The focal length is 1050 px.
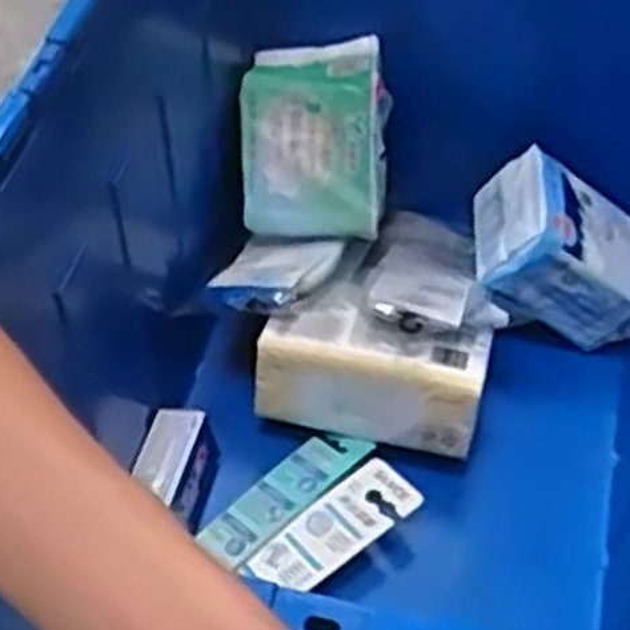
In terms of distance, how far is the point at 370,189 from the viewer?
2.589 feet

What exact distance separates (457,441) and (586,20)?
30.8 cm

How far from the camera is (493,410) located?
2.647 feet

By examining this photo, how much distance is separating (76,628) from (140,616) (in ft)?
0.077

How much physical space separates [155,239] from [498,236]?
0.258 metres

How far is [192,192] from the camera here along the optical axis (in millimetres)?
784

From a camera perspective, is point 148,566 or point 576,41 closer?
point 148,566

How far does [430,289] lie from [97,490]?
0.454m

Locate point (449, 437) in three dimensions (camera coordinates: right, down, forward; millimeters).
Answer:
(92, 84, 723)

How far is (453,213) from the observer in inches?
35.56

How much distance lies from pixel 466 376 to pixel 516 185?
17.5 cm

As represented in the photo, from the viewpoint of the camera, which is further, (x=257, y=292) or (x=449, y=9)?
(x=449, y=9)

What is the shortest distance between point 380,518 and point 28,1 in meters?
1.369

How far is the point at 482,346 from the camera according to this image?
726mm

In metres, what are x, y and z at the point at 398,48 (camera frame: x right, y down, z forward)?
(0.067, -0.214, 0.868)

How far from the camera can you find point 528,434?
79.3 centimetres

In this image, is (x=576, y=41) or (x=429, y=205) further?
(x=429, y=205)

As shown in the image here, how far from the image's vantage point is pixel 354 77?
77.5cm

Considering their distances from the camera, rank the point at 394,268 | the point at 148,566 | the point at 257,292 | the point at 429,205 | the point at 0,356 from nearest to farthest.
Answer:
the point at 148,566 < the point at 0,356 < the point at 257,292 < the point at 394,268 < the point at 429,205

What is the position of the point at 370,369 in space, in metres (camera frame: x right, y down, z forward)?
(0.038, 0.037, 0.716)

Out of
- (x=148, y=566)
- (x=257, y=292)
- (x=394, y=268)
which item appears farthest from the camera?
(x=394, y=268)

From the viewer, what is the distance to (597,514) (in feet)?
2.494

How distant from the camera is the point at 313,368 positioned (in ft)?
2.368
